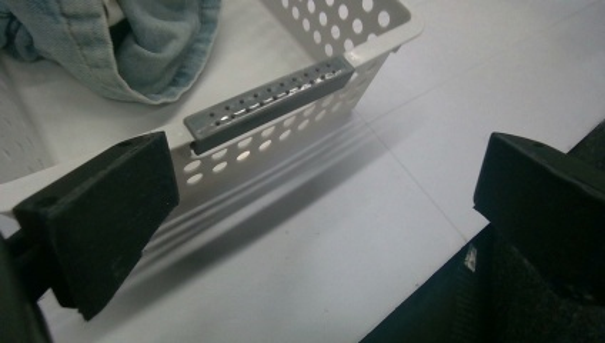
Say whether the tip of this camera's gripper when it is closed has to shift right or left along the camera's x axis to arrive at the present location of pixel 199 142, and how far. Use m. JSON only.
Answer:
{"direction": "left", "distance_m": 0.041}

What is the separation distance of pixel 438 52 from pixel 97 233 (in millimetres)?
311

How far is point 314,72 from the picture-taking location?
13.2 cm

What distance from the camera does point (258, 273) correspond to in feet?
0.56

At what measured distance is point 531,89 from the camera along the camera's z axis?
291 millimetres

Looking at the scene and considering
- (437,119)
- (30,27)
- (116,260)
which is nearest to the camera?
(116,260)

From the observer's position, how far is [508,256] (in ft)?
0.69

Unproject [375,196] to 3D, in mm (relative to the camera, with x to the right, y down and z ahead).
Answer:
(49, 16, 206)

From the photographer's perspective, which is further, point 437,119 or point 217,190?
point 437,119

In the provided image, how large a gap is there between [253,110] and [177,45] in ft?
0.38

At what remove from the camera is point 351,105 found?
22.1 centimetres

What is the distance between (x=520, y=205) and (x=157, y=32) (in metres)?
0.20

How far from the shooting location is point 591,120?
11.26 inches

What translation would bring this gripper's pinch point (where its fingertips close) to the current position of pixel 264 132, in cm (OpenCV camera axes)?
(-2.5, -1.7, 5.9)

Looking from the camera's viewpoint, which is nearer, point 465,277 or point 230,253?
point 230,253

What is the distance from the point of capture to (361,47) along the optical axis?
14.6cm

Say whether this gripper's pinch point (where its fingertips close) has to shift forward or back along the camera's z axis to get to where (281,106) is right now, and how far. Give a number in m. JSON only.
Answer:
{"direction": "forward", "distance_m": 0.018}

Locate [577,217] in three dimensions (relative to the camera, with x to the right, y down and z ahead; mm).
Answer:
(55, 9, 62)

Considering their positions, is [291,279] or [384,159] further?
[384,159]

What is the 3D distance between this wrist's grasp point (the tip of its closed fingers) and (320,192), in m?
0.09

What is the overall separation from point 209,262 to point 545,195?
151 millimetres

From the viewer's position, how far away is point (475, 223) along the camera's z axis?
0.21m

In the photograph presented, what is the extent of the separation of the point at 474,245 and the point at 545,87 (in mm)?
197

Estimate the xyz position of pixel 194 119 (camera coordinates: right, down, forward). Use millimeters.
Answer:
(-38, -19, 110)

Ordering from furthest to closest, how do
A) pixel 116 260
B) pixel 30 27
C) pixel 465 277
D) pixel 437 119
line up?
pixel 437 119, pixel 465 277, pixel 30 27, pixel 116 260

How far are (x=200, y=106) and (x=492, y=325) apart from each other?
232 mm

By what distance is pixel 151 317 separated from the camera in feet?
0.49
